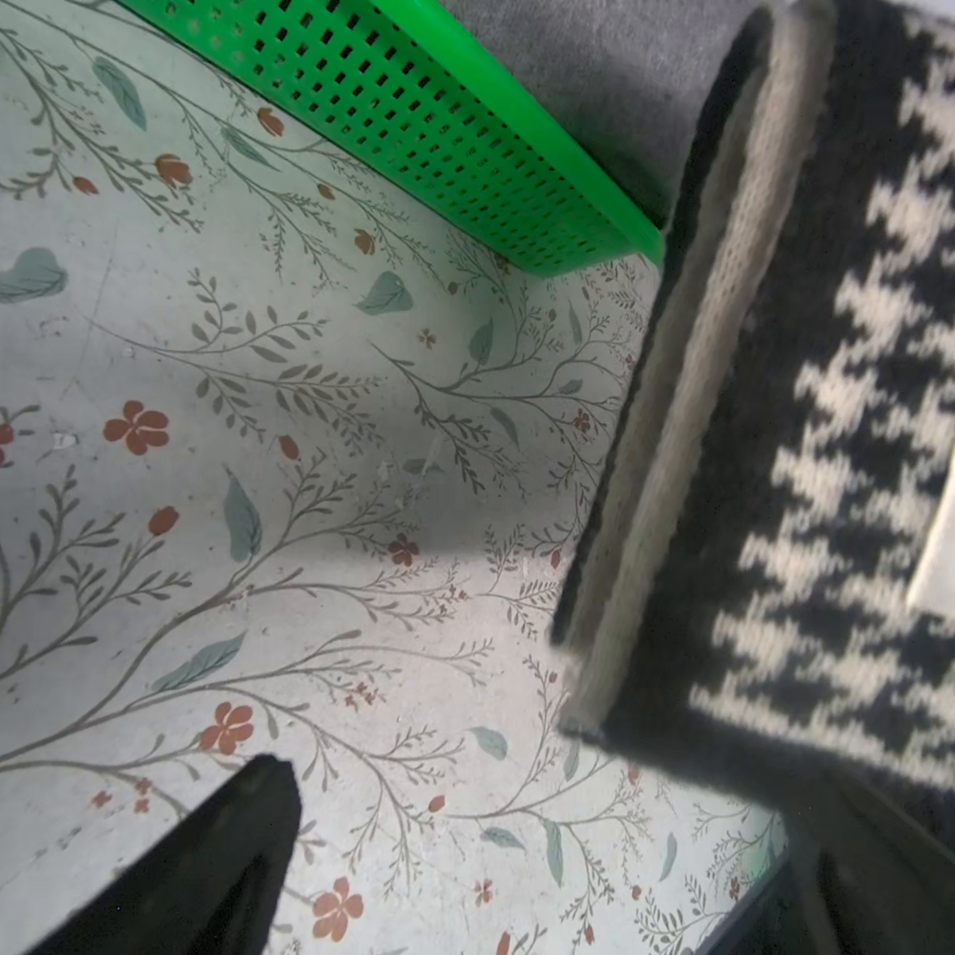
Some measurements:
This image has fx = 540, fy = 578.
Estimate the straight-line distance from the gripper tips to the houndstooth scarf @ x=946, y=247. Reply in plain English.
Close to 0.135 m.

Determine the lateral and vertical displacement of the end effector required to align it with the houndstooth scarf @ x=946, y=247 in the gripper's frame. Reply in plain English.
Move 0.090 m right and 0.077 m up.

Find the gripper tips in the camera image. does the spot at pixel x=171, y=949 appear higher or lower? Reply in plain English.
In the camera image, the spot at pixel x=171, y=949 appears lower than the gripper tips.

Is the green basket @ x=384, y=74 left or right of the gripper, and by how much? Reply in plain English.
0.058 m left.

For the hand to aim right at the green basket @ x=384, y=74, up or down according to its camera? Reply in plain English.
I'd say up.

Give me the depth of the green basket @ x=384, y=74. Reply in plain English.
It's 0.207 m away.

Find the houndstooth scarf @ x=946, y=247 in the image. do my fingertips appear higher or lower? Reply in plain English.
In the image, the fingertips appear lower than the houndstooth scarf @ x=946, y=247.

